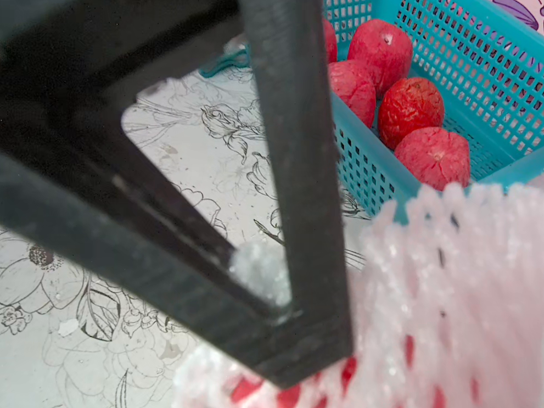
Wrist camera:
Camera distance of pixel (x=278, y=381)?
6.5 cm
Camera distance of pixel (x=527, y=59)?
34.7 cm
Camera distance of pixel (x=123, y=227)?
5.8 cm
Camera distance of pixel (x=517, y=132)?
36.7 cm
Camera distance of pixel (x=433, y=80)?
45.4 cm
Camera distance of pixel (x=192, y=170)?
37.8 cm
